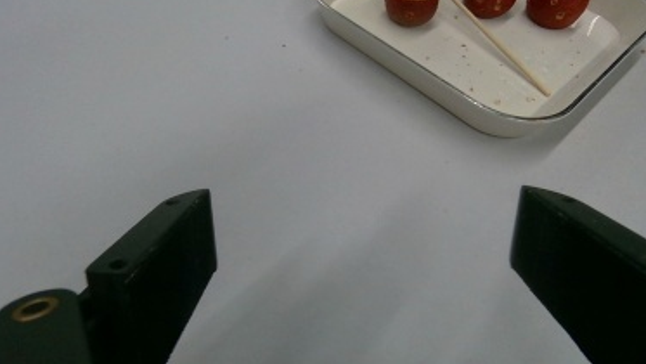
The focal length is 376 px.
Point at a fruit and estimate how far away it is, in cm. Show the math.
Position in the image: (411, 1)
Edges: (386, 2), (437, 2)
Apparent size = 437 - 386 = 51 px
Physical size ~ 2.6 cm
Depth = focal length * physical size / apparent size = 376 * 2.6 / 51 = 19.2 cm
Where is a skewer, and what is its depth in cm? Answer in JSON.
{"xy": [498, 42], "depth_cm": 20.0}
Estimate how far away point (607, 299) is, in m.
0.068
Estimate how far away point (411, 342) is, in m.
0.120
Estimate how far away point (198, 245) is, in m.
0.087
